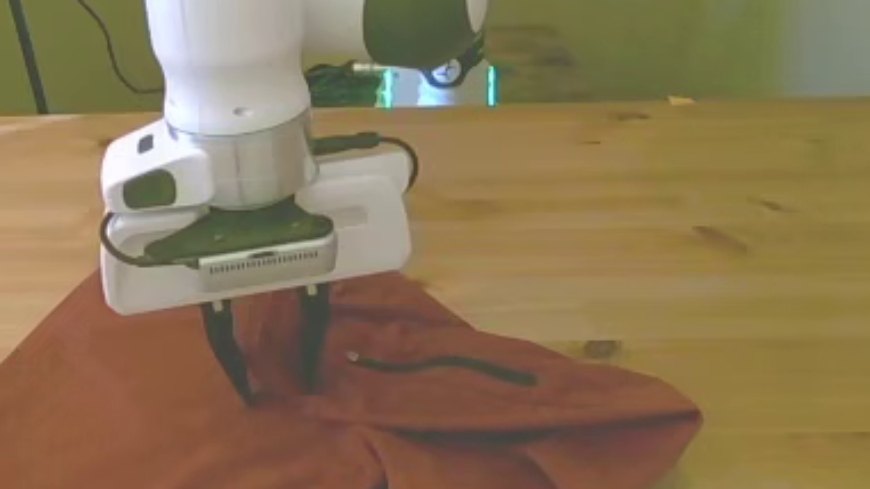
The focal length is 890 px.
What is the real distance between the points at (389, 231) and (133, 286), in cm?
16.6
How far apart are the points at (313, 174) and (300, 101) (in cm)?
5.6
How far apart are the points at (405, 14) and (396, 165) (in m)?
0.105
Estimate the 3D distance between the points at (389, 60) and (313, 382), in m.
0.235
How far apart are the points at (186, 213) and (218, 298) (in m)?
0.078
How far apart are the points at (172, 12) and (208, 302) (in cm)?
20.2
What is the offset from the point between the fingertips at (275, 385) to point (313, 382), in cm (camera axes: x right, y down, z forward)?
2.8, -0.4, -1.0
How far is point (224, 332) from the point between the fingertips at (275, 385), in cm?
6.8
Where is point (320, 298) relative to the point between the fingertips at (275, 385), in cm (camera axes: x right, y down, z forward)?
3.2, -6.7, -4.1
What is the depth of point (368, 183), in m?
0.550
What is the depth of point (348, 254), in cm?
57.1
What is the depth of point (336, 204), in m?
0.557
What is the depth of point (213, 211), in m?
0.540
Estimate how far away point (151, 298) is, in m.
0.563
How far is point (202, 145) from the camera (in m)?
0.502
